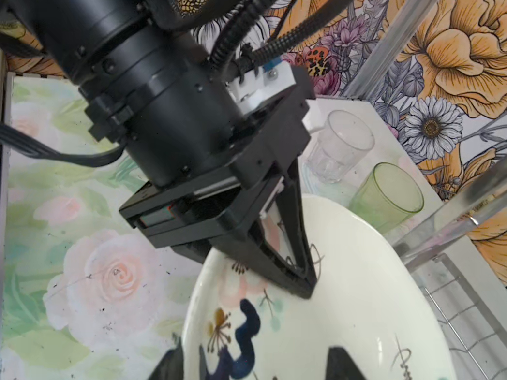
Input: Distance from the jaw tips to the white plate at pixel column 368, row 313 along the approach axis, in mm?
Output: Roughly 92 mm
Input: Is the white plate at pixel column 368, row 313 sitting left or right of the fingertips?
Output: Right
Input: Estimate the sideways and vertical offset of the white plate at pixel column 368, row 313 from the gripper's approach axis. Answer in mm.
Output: Right: 77 mm and down: 82 mm
